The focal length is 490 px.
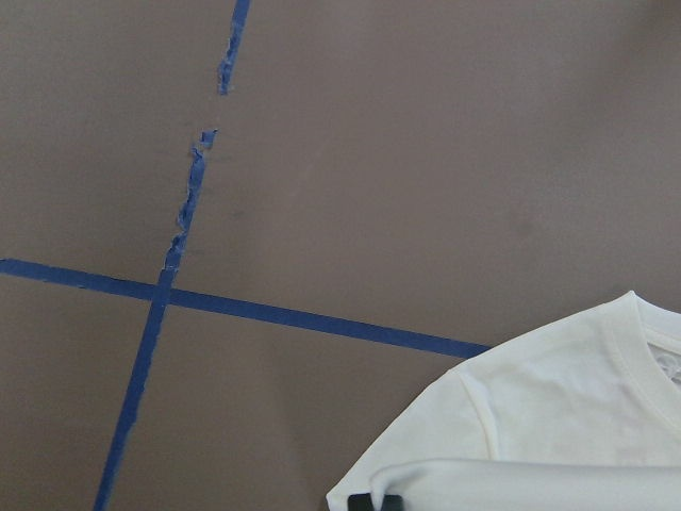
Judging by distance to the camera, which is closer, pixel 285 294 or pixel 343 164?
pixel 285 294

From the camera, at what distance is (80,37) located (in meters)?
0.34

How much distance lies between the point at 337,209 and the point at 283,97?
0.09m

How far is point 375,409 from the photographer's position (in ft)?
0.96

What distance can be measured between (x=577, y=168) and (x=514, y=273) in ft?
0.30

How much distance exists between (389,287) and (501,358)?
0.08 m

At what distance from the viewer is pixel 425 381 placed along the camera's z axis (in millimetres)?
300

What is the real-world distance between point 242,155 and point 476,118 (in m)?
0.17

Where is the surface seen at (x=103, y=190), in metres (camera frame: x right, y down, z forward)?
(-0.151, -0.044, 0.316)

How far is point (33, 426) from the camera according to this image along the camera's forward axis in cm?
27.7

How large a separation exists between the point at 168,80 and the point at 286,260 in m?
0.15

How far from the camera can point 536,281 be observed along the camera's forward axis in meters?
0.32

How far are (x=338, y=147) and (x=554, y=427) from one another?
22.2 centimetres

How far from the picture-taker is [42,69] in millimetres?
334

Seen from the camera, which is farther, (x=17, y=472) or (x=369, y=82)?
(x=369, y=82)

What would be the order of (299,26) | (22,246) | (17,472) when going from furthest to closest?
(299,26), (22,246), (17,472)

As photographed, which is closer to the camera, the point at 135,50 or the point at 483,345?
the point at 483,345

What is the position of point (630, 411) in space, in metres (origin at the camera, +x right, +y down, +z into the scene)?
(0.174, 0.092, 0.297)

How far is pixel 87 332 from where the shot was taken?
11.51 inches

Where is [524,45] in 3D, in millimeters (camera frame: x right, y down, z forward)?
(137, -159, 369)

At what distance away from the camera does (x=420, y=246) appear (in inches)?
12.66

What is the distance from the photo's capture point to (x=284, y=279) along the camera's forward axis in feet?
1.01

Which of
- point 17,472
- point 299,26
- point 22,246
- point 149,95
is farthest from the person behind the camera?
point 299,26
